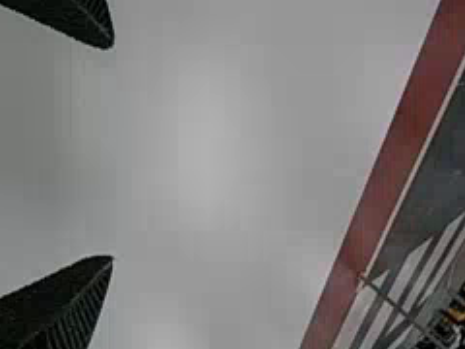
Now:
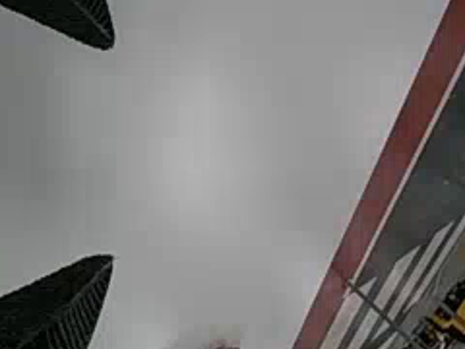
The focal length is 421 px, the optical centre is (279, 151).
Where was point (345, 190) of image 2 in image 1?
[352, 168]
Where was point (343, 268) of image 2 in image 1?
[356, 261]
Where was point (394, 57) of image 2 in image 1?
[398, 22]
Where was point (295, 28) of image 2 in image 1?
out of view
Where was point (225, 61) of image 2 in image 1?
[216, 17]
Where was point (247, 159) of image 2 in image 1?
[245, 130]
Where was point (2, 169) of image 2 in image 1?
out of view
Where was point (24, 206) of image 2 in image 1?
[2, 174]
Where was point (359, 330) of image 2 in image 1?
[374, 323]
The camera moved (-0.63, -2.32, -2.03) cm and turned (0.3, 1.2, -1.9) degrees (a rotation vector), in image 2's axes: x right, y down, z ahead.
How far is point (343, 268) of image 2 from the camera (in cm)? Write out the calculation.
In image 1: (356, 261)
Lens distortion: small
With the camera's turn undone = (356, 261) rotated by (-0.3, -1.2, 1.9) degrees = (343, 265)
Shift in y = 265 - 268 = -3 px, too small to triangulate
Depth ≈ 334.4 cm
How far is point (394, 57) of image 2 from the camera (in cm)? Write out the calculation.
In image 1: (398, 22)
Lens distortion: small
With the camera's turn undone = (398, 22) rotated by (-0.3, -1.2, 1.9) degrees = (392, 29)
Shift in y = 29 - 57 = -28 px
Pixels from centre = 29 - 151 = -122 px
Depth = (focal length × move down - pixels from centre × move ahead) / shift = (421 × (-2.32) - (-122) × (-2.03)) / (-28) = (-976.72 - 247.66) / (-28) = -1224.38 / (-28) = 43.7 cm
